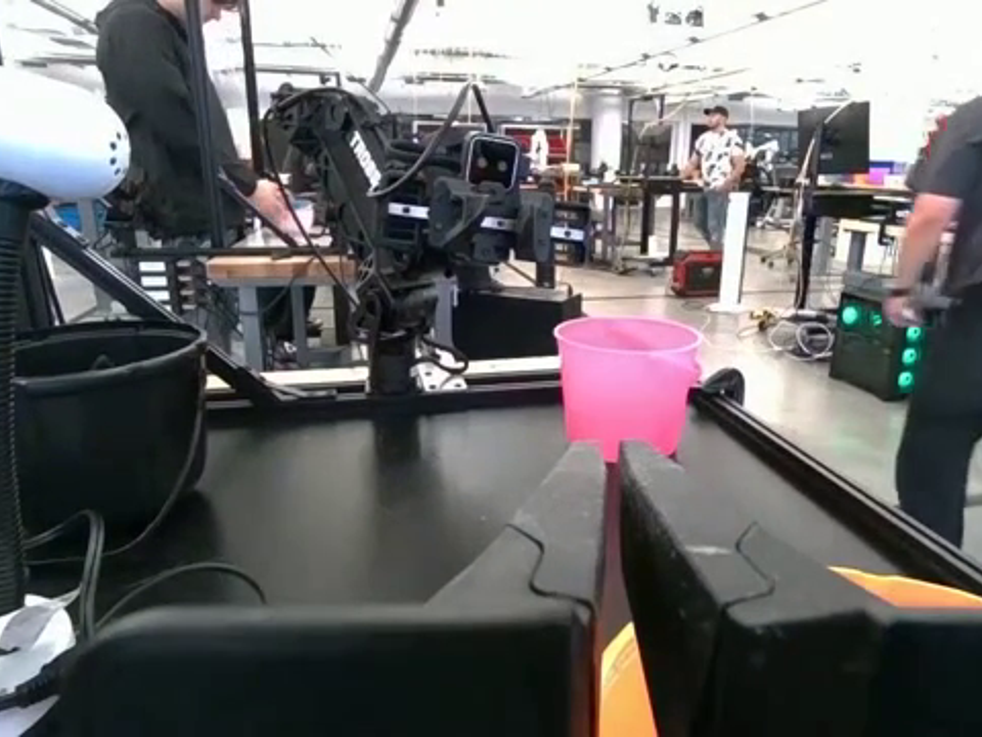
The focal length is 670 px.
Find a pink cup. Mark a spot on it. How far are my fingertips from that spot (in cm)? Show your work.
Where the fingertips would meet: at (601, 477), depth ≈ 10.9 cm
Pink cup: at (631, 369), depth ≈ 59.5 cm
Ahead = object depth - fingertip depth = 59.5 - 10.9 = 48.6 cm
Right of the fingertips ≈ 7.4 cm
Down from the fingertips ≈ -1.4 cm
Distance = √(ahead² + right² + down²) = √(48.6² + 7.4² + (-1.4)²) = 49.2 cm
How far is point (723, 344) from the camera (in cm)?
436.7
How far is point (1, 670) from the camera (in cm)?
31.3
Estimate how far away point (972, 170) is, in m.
1.54
